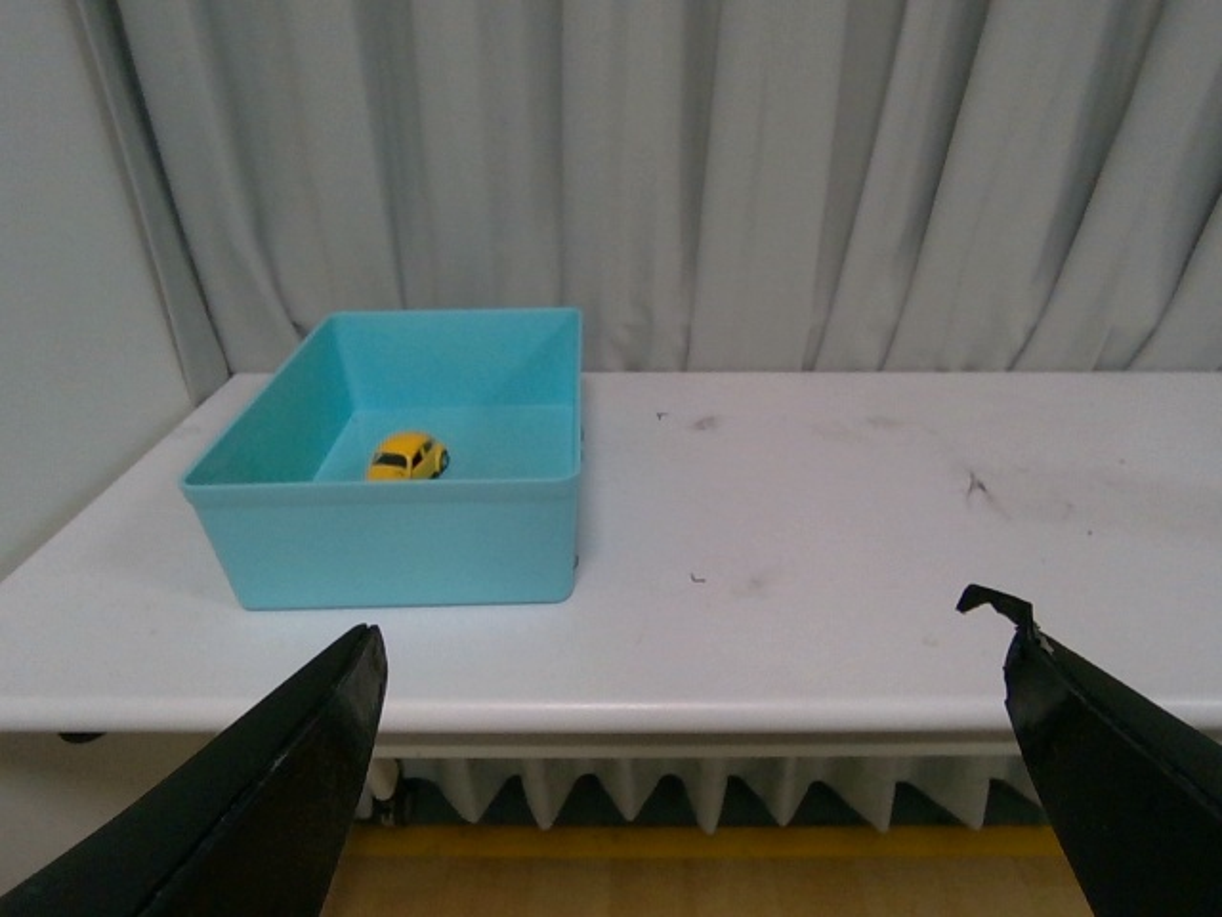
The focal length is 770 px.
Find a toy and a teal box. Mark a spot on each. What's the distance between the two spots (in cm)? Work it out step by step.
Toy: at (409, 453), depth ~ 59.1 cm
Teal box: at (302, 449), depth ~ 61.0 cm
Difference in the image plane ~ 9.1 cm
Depth difference = 61.0 - 59.1 = 1.9 cm
Distance = sqrt(difference in the image plane**2 + depth difference**2) = sqrt(9.1**2 + 1.9**2) = 9.3 cm
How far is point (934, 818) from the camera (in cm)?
92.2
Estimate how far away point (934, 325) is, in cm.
73.6
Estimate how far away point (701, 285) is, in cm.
71.5
